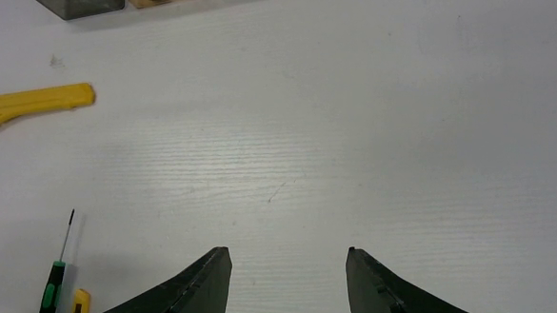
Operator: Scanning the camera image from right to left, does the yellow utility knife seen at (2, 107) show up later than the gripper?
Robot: yes
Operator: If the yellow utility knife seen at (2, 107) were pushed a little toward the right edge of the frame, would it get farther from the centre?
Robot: no
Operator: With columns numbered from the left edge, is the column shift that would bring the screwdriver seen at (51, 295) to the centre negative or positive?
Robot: positive
